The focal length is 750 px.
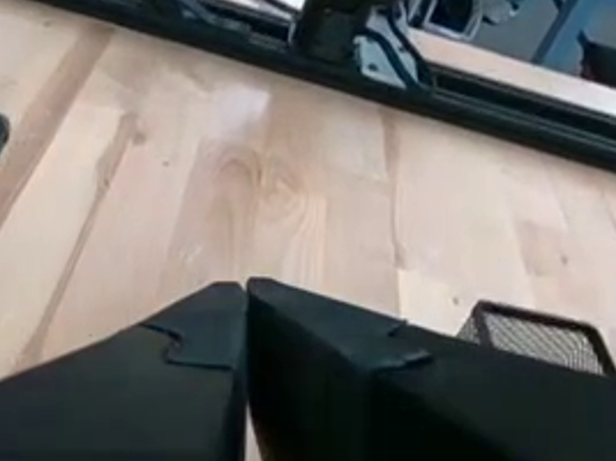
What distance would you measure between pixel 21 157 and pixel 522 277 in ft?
1.097

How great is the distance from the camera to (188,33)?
1.995ft

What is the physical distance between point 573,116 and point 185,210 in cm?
40.6

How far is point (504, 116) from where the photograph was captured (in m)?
0.664

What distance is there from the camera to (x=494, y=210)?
0.577 meters

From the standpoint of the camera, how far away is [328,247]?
1.575 ft

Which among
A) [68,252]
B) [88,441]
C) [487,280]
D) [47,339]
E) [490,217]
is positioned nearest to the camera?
[88,441]

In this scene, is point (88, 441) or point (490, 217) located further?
point (490, 217)

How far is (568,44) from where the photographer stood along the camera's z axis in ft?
8.318

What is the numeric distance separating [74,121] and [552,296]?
33.5cm

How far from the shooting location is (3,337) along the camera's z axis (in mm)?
343

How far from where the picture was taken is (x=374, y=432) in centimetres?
6.5

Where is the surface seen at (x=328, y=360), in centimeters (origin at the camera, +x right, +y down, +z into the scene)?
(0.2, 1.2, 7.4)

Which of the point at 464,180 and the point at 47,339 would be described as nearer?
the point at 47,339

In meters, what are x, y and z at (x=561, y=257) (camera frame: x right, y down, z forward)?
(0.172, 0.017, 0.560)

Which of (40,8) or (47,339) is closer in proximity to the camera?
(47,339)

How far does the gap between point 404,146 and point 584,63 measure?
211.9 cm

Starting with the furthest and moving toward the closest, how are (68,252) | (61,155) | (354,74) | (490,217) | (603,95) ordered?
(603,95), (354,74), (490,217), (61,155), (68,252)

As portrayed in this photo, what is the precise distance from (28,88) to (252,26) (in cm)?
22.8

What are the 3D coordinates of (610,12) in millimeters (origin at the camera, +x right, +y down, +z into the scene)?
(1309, -972, 3521)

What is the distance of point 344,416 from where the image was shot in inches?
2.77

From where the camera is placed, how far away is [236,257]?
443 mm

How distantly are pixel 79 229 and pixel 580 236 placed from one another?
1.210 feet
